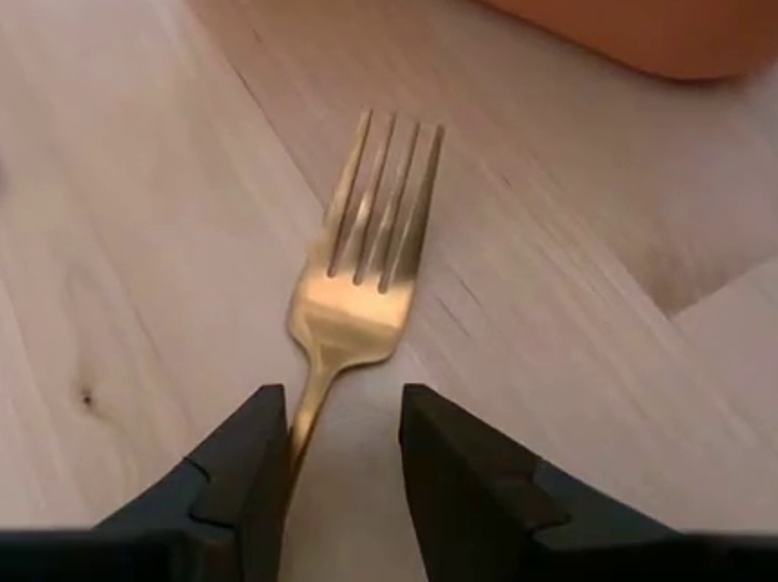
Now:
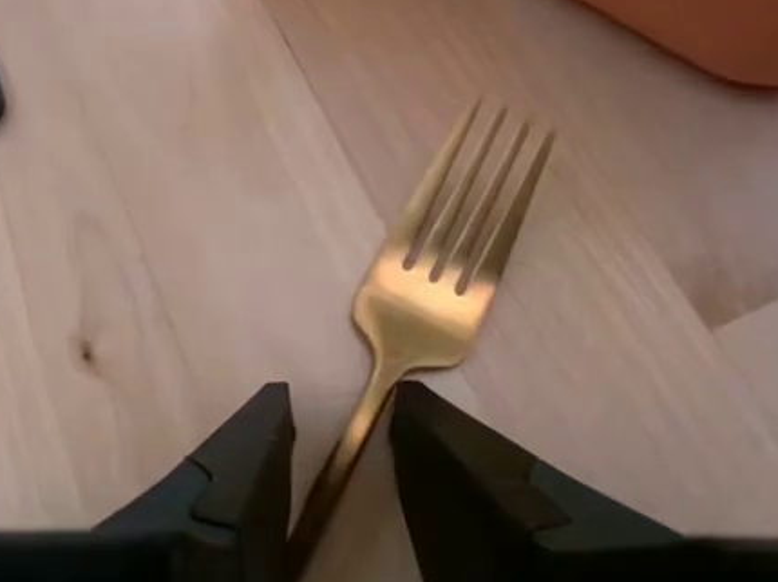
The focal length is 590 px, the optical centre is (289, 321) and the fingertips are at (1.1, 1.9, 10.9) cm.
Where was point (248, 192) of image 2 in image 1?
[220, 230]
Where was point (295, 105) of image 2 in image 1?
[257, 142]
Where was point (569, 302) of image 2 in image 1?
[526, 298]
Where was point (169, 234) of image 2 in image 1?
[151, 279]
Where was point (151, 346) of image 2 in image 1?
[143, 385]
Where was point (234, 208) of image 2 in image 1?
[208, 247]
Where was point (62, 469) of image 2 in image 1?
[74, 507]
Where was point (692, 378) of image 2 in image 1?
[654, 364]
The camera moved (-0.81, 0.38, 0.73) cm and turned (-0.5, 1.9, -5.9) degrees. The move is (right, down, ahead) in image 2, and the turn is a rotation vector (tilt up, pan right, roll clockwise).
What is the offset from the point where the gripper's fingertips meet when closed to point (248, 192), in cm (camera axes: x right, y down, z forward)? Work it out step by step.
Same point in image 1: (220, 230)
Lens distortion: small
With the camera's turn undone = (220, 230) rotated by (0.5, -1.9, 5.9) degrees = (210, 217)
Shift in x = 210 - 248 = -38 px
Pixels from centre = 210 - 289 = -79 px
Depth = (focal length · move right - pixels from centre · move ahead) / shift = (590 · (-0.81) - (-79) · 0.73) / (-38) = (-477.9 - (-57.67)) / (-38) = -420.23 / (-38) = 11.1 cm
Right of the camera = (x - centre x) · depth / focal length = (248 - 289) · 11.1 / 590 = -0.8 cm
Down from the camera = (y - centre y) · depth / focal length = (192 - 321) · 11.1 / 590 = -2.4 cm
Offset = (right, down, depth) - fingertips = (-0.8, -2.4, 11.1) - (1.1, 1.9, 10.9) = (-1.9, -4.3, 0.2) cm
Would closing now pinch that exact spot? no
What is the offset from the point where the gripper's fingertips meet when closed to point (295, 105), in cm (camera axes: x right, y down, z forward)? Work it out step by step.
Same point in image 1: (257, 142)
Lens distortion: small
With the camera's turn undone = (257, 142) rotated by (0.5, -1.9, 5.9) degrees = (256, 133)
Shift in x = 256 - 295 = -39 px
Pixels from centre = 256 - 289 = -33 px
Depth = (focal length · move right - pixels from centre · move ahead) / shift = (590 · (-0.81) - (-33) · 0.73) / (-39) = (-477.9 - (-24.09)) / (-39) = -453.81 / (-39) = 11.6 cm
Right of the camera = (x - centre x) · depth / focal length = (295 - 289) · 11.6 / 590 = 0.1 cm
Down from the camera = (y - centre y) · depth / focal length = (105 - 321) · 11.6 / 590 = -4.2 cm
Offset = (right, down, depth) - fingertips = (0.1, -4.2, 11.6) - (1.1, 1.9, 10.9) = (-1.0, -6.1, 0.7) cm
Would closing now pinch that exact spot? no
